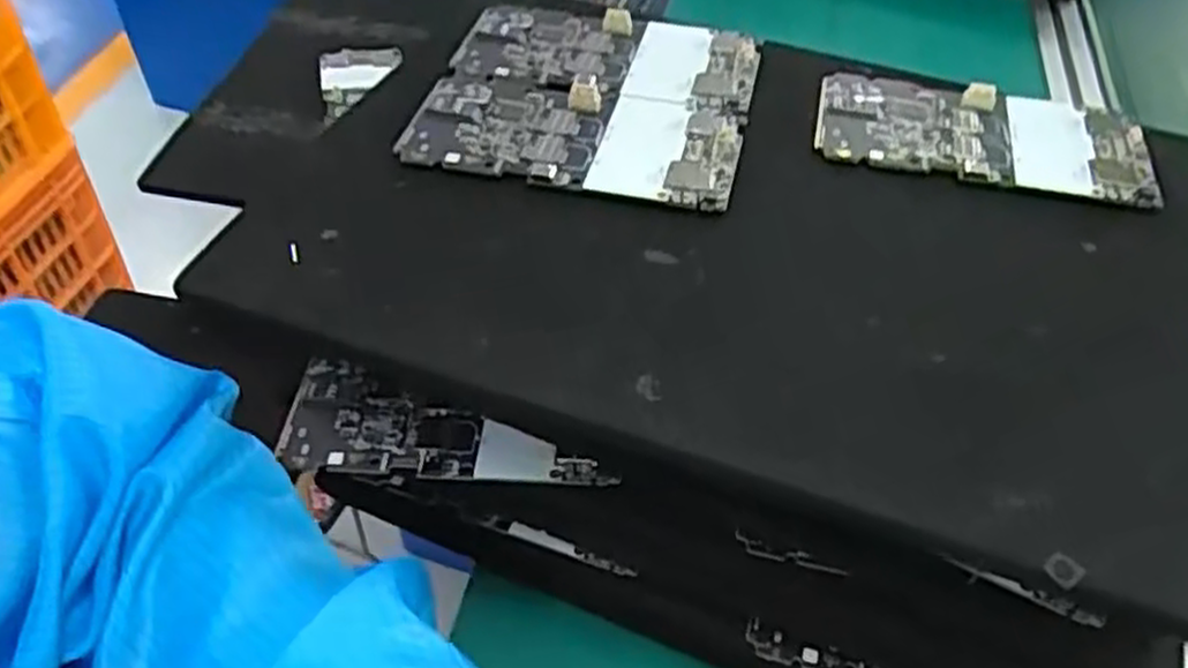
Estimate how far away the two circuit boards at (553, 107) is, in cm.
37.6
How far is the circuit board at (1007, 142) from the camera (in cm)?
36.5
